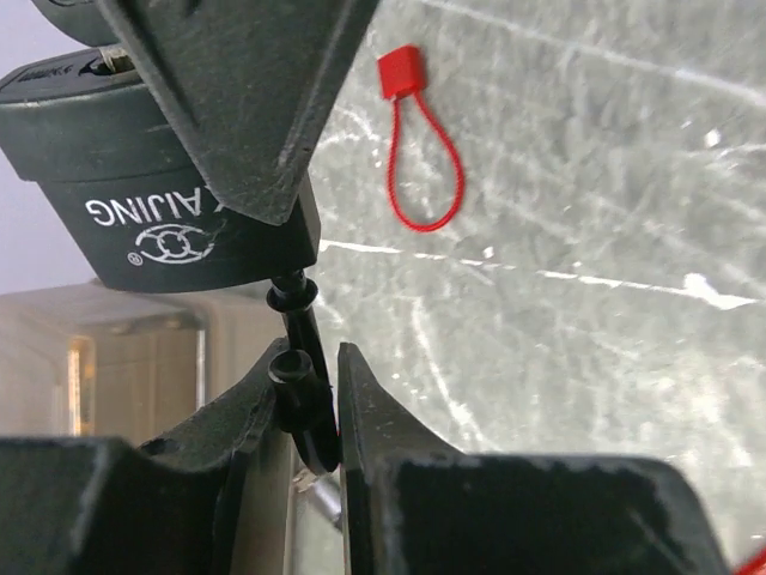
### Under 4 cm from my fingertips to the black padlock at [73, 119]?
No

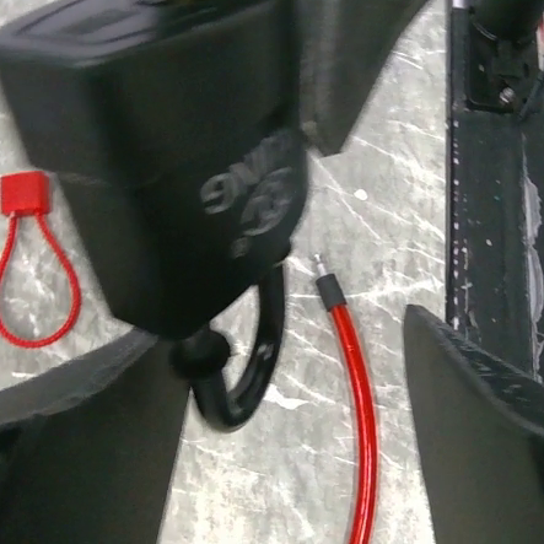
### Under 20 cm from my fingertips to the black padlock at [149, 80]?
Yes

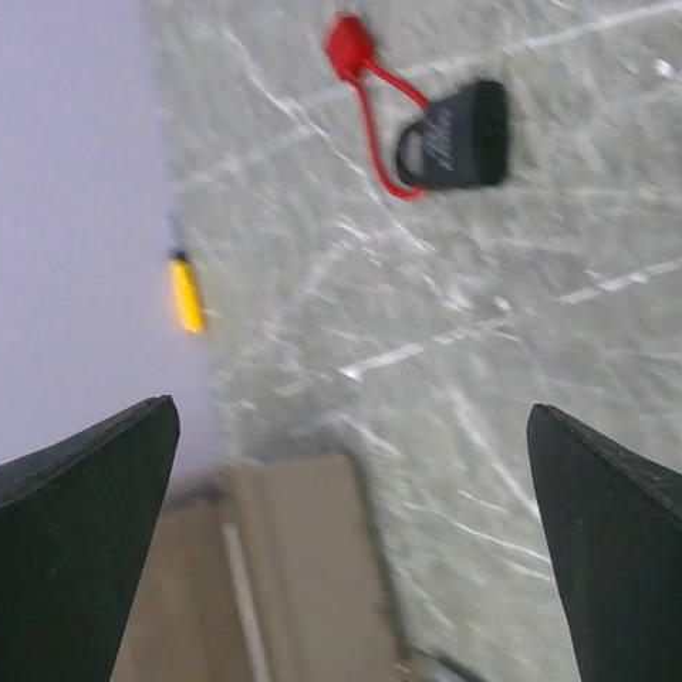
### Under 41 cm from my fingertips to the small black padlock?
Yes

